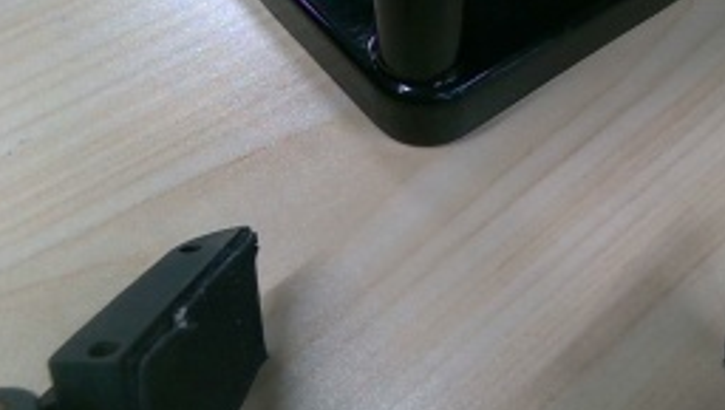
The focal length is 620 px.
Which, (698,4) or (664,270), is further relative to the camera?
(698,4)

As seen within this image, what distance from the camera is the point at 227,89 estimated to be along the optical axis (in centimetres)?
13.4

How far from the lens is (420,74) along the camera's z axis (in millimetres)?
112

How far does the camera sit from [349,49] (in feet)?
0.40

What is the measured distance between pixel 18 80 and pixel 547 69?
112mm

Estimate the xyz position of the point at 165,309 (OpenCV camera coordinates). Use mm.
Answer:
(-22, 12, 71)

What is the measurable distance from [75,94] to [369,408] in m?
0.09

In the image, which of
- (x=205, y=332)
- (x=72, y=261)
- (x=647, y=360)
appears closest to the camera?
(x=205, y=332)

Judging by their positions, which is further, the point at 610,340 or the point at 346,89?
the point at 346,89

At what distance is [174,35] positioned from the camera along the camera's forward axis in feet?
0.47

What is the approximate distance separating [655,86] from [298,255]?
0.269 feet

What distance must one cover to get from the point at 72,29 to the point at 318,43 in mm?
59

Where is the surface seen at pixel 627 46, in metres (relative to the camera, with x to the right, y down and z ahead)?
(0.058, -0.035, 0.130)

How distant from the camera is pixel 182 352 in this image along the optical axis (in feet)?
0.23

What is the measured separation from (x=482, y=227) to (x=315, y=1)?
5.8cm

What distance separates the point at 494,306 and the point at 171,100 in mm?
80

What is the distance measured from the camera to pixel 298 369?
10.2 cm

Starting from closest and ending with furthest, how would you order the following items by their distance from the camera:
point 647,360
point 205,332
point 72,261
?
1. point 205,332
2. point 647,360
3. point 72,261

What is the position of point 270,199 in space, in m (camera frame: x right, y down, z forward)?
(-0.017, -0.001, 0.120)

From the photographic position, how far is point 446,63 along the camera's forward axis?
0.367 ft

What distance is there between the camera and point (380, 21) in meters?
0.11

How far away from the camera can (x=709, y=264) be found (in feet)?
0.34
